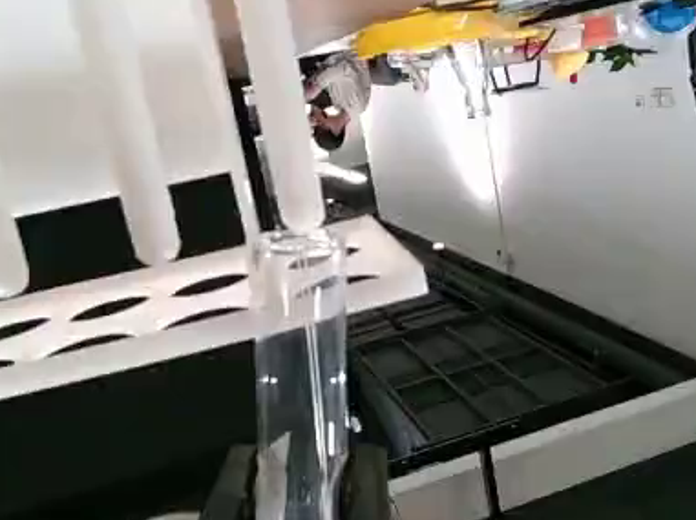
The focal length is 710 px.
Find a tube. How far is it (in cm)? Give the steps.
Pixel: (296, 269)
Opposite edges: (258, 456), (346, 454)
Apparent size = √((346 − 258)² + (456 − 454)²) = 88 px
Real size ≈ 1.7 cm
Depth = focal length × real size / apparent size = 710 × 1.7 / 88 = 13.7 cm
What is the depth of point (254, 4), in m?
0.126
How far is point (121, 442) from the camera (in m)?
1.389
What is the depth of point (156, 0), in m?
0.164
